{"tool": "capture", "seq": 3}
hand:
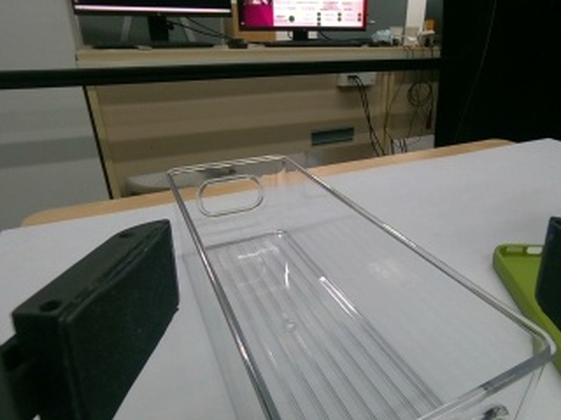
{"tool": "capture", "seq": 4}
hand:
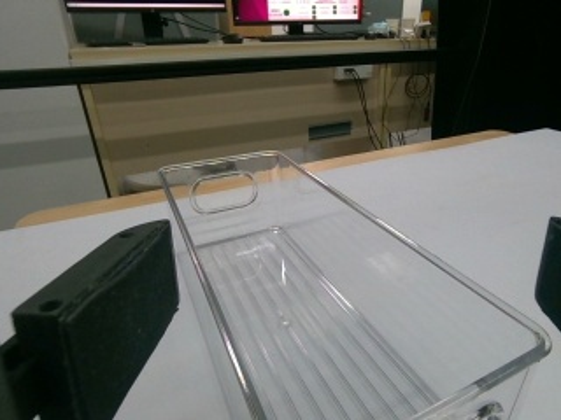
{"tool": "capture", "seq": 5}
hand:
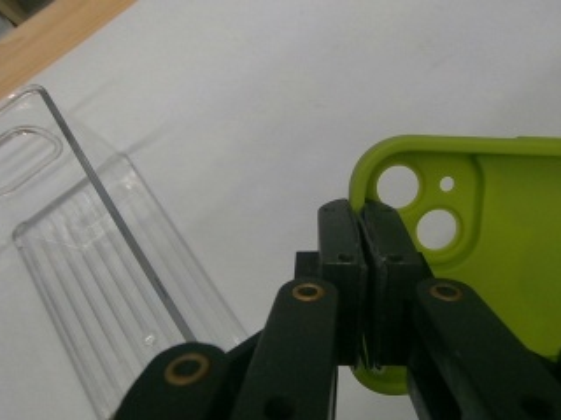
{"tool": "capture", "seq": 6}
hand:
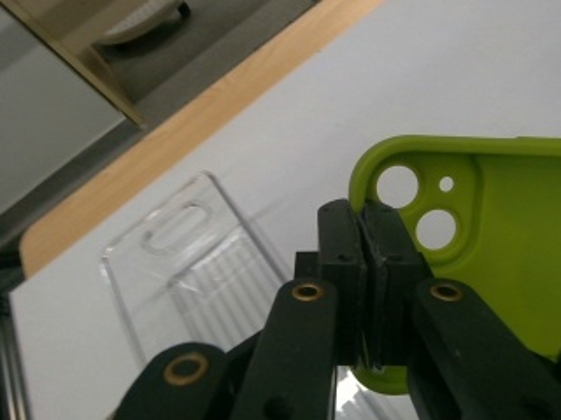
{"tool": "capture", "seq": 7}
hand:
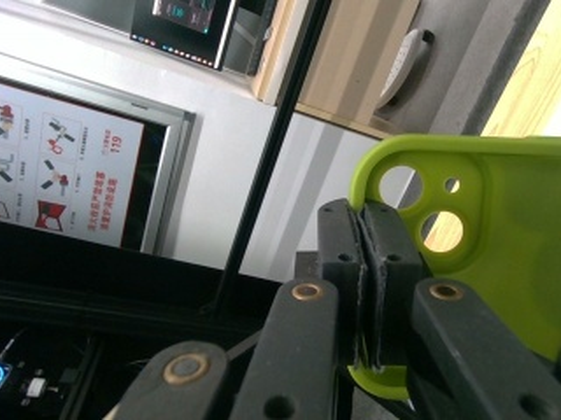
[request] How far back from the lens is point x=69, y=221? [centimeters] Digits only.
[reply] 133.0
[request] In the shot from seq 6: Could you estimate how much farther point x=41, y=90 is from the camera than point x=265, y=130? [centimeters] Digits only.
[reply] 85.4
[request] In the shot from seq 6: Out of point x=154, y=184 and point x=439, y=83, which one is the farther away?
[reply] point x=154, y=184
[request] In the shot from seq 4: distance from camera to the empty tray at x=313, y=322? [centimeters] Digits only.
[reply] 23.6
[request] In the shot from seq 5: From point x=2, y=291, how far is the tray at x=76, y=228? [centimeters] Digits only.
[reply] 6.2
